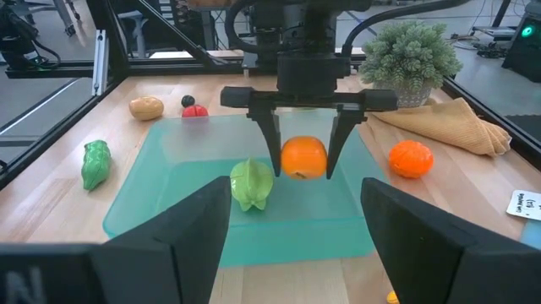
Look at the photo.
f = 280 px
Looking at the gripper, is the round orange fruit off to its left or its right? Hmm, right.
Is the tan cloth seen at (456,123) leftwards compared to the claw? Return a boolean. False
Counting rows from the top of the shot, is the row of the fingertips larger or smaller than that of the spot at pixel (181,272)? The row number is smaller for the fingertips.
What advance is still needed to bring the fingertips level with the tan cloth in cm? About 30.1 centimetres along the axis.
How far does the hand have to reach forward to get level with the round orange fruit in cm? Approx. 17.6 centimetres.
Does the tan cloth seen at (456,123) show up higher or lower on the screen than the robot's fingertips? In the picture, the tan cloth seen at (456,123) appears higher than the robot's fingertips.
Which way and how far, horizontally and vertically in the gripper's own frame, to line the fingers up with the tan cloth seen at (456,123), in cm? The gripper should go 26.9 centimetres to the right and 5.0 centimetres down.
